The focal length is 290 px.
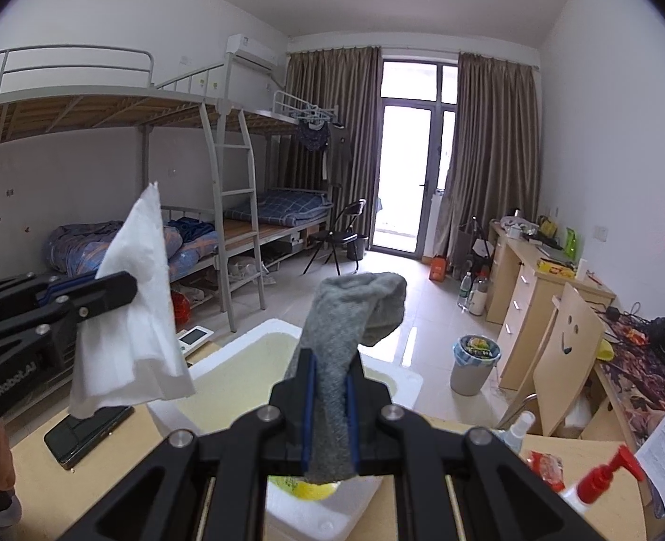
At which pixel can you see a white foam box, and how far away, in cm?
[404,386], 22.9 cm

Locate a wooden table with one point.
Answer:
(46, 495)

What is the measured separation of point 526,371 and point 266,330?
1642 millimetres

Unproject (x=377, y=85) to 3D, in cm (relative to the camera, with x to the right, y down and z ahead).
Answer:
(56.6, -232.2, 305.5)

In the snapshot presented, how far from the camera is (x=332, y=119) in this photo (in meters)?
3.006

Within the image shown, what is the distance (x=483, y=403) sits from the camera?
1.318 m

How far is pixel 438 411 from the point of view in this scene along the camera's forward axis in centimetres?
129.3

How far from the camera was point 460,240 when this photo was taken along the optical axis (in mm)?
2903

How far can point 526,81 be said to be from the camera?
227.6 cm

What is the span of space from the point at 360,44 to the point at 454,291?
331.6 cm

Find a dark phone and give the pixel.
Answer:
(88,429)

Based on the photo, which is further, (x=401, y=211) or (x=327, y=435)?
(x=401, y=211)

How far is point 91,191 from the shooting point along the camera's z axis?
5.259 ft

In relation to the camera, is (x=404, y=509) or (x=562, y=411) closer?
(x=404, y=509)

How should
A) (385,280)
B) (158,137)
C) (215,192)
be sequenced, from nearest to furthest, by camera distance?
(385,280) → (215,192) → (158,137)

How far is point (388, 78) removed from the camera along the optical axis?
10.162ft

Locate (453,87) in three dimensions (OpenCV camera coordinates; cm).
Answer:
(150.1, -227.8, 282.9)

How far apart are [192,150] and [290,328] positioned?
2.897 metres

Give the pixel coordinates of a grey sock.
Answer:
(352, 320)

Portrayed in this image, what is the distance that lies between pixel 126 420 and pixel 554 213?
10.268 feet

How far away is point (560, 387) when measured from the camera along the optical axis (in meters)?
0.625
